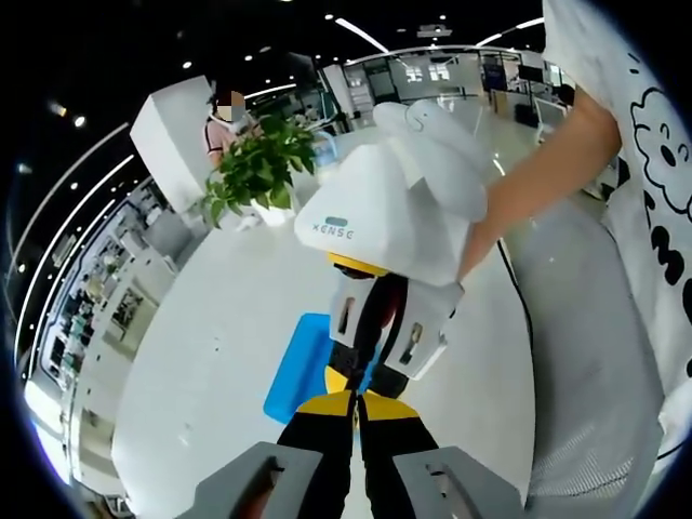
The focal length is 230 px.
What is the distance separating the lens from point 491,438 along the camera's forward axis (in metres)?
0.199

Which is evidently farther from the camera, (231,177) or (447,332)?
(231,177)

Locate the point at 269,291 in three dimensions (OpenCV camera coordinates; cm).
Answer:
(-20.8, 2.8, 50.6)

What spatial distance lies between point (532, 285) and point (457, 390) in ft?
0.717

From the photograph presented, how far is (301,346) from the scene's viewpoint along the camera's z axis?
0.343 meters

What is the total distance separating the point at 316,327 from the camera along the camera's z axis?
368 mm

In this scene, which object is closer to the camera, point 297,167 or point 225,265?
point 297,167

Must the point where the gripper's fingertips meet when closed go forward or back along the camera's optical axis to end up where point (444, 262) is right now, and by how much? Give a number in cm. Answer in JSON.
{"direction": "back", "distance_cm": 2.3}

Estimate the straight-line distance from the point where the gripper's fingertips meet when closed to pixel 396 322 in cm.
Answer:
4.7

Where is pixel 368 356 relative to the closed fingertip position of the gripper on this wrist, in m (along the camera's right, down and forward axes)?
(0.003, -0.001, 0.049)

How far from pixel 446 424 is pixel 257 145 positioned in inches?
28.64

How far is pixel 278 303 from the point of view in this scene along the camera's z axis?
0.473 metres

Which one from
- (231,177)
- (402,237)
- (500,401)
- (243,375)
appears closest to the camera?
(402,237)

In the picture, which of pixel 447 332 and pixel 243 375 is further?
pixel 243 375

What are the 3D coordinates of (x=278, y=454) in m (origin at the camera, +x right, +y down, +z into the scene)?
(-0.023, 0.049, 0.047)

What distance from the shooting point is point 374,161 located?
0.260 ft

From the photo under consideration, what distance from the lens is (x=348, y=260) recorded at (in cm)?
9.6

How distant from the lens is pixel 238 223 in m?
0.879

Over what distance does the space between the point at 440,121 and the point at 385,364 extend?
5.65 inches

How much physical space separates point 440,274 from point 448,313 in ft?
0.145

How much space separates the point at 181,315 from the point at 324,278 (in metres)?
0.542

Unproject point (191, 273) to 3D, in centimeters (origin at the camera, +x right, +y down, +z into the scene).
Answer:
(-67.7, -2.6, 75.0)

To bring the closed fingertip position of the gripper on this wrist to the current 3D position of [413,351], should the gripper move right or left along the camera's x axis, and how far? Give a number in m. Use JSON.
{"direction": "right", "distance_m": 0.032}

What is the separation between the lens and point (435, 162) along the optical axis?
72 mm

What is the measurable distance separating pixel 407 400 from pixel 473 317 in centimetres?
15.9

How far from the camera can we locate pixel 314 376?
33.5 centimetres

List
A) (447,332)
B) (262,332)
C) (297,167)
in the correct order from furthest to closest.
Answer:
1. (297,167)
2. (262,332)
3. (447,332)
